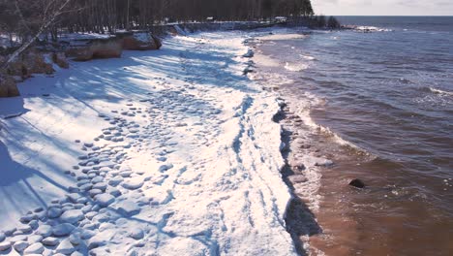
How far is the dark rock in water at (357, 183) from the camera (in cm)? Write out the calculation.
Edge pixels: (349, 182), (365, 186)
True size ≈ 36.0 cm
Size in the image = √((365 - 349)² + (186 - 182)²) = 16 px
Focal length ≈ 350 px
Depth = focal length · true size / size in the image = 350 · 36.0 / 16 = 787.5 cm
